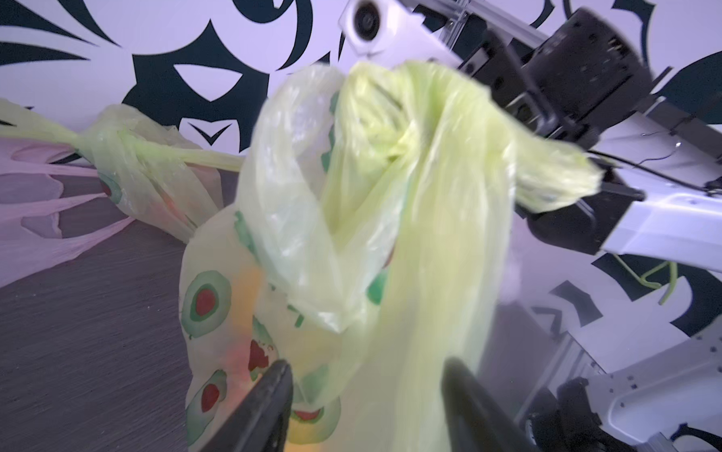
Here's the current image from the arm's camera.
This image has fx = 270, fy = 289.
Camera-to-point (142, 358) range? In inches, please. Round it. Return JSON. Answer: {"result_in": 13}
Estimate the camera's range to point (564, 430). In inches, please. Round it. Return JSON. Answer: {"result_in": 15}
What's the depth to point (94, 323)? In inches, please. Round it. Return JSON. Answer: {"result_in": 13}
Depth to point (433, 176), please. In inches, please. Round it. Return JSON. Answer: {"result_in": 4}
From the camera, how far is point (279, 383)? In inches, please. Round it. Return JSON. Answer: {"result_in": 3}
